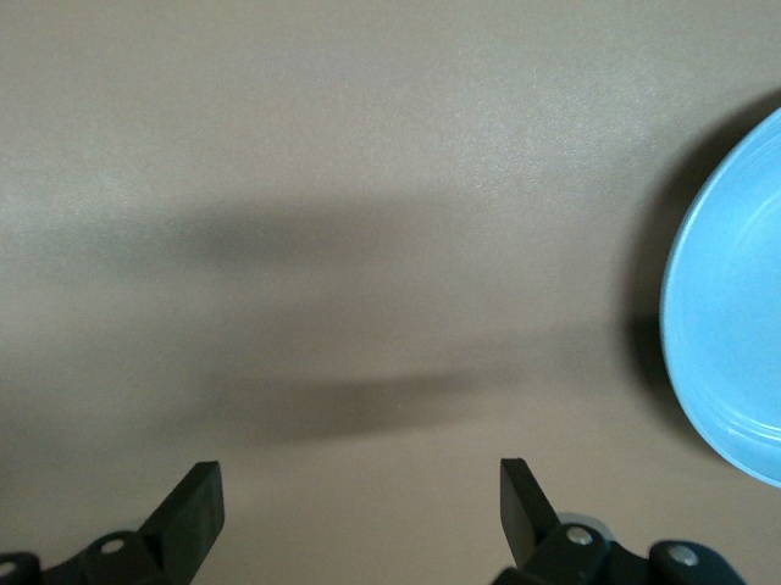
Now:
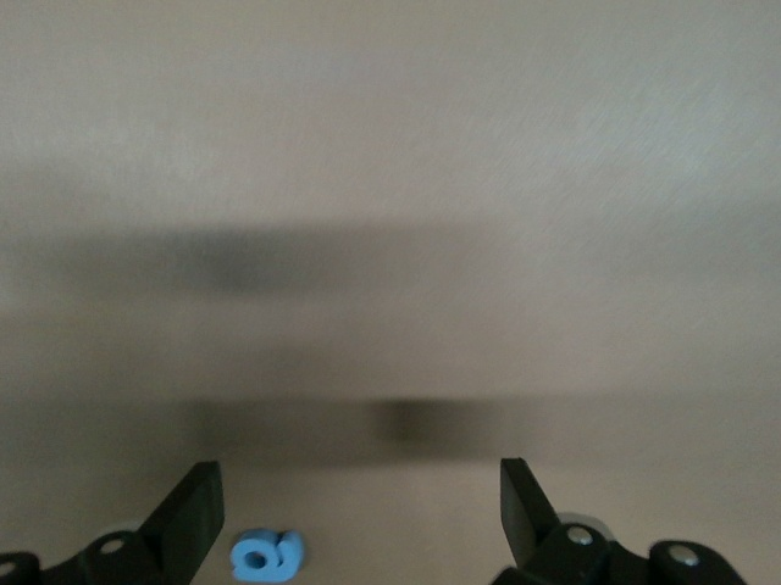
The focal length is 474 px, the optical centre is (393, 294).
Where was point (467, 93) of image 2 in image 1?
[182, 243]
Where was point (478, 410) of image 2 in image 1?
[243, 487]
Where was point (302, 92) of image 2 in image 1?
[46, 251]
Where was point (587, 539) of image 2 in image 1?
on the gripper
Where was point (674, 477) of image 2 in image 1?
[406, 522]
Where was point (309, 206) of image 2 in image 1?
[72, 342]
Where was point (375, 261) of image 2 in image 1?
[135, 381]
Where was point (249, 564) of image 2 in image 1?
out of view
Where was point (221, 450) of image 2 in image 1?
[38, 543]
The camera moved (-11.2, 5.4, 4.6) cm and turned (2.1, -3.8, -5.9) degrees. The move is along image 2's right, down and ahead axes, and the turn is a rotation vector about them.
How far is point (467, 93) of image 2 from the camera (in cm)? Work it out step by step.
Match in image 1: (182, 243)
Lens distortion: small
Without the rotation = (182, 243) rotated by (-2.1, 3.8, 5.9) degrees = (225, 242)
Parallax in x = 225 - 467 = -242 px
Pixels from centre = 225 - 393 = -168 px
Depth = (focal length * move right - pixels from centre * move ahead) / parallax = (474 * (-11.2) - (-168) * 4.6) / (-242) = (-5308.8 - (-772.8)) / (-242) = -4536 / (-242) = 18.7 cm
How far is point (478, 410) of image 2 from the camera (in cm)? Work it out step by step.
Match in image 1: (243, 487)
Lens distortion: small
Without the rotation = (243, 487) rotated by (-2.1, 3.8, 5.9) degrees = (255, 489)
Parallax in x = 255 - 478 = -223 px
Pixels from centre = 255 - 393 = -138 px
Depth = (focal length * move right - pixels from centre * move ahead) / parallax = (474 * (-11.2) - (-138) * 4.6) / (-223) = (-5308.8 - (-634.8)) / (-223) = -4674 / (-223) = 21.0 cm
